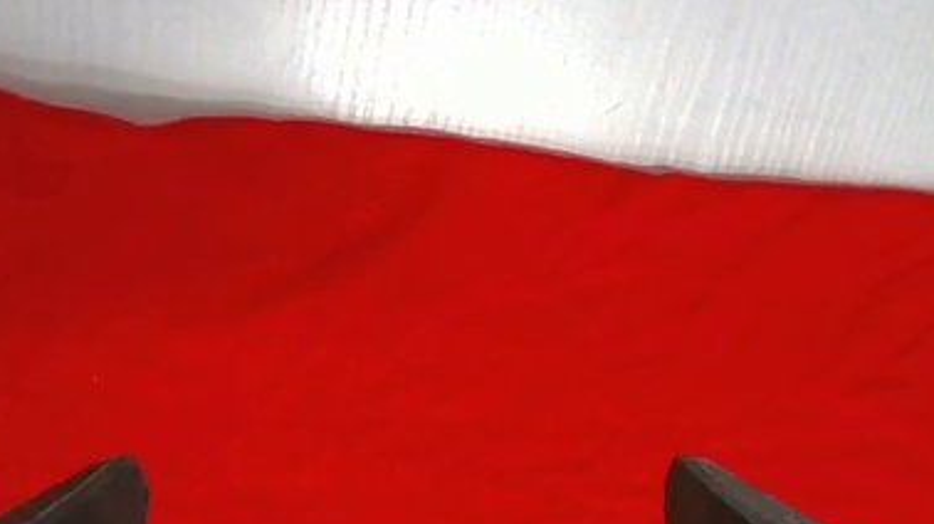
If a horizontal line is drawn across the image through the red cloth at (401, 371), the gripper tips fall below it.
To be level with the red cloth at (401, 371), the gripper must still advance 8.6 cm.
